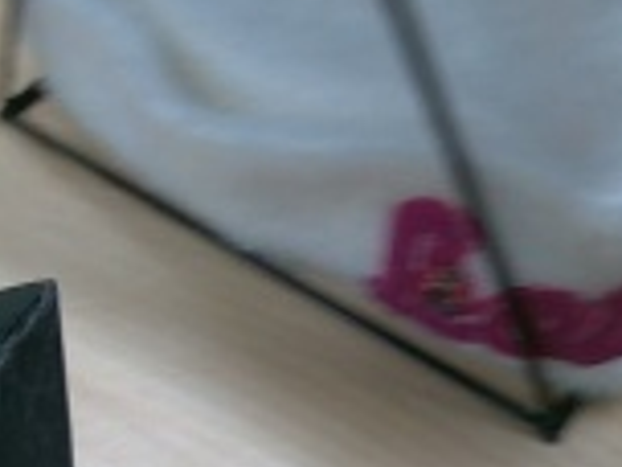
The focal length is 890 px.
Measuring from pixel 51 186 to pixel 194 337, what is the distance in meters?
0.069

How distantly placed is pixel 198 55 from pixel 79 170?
8.2 cm

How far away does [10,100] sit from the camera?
0.282 metres

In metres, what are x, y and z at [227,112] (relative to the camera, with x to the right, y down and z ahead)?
(-0.018, -0.027, 0.200)

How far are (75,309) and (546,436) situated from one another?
125 mm

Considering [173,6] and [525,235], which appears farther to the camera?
[173,6]

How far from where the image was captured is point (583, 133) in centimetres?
16.0

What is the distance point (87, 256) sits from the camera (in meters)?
0.247

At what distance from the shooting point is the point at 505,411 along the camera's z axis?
215 millimetres

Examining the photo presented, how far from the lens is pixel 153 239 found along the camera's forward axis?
250 millimetres

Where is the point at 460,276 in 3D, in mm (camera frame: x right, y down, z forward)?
(32, 9, 191)

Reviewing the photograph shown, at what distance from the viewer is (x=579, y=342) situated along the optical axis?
19.0 cm

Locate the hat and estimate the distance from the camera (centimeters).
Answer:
[353,6], 17.3 centimeters

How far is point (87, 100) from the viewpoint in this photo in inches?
9.05

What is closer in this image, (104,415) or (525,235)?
(525,235)

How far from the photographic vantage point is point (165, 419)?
217mm

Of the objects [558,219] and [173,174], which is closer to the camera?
[558,219]
